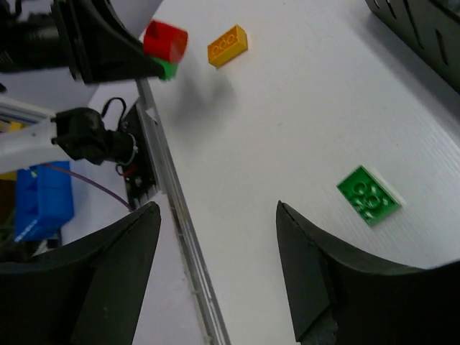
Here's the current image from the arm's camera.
(1) Suppose another picture is butted against this photo's right edge. Is the green plate at (369, 195) nearer that shared border than the opposite edge?
[A] no [B] yes
Solution: B
(2) With col = 1 - int(2 * x / width), which index would the green plate at (369, 195) get, column 1 or column 0?
[A] column 1 [B] column 0
Solution: B
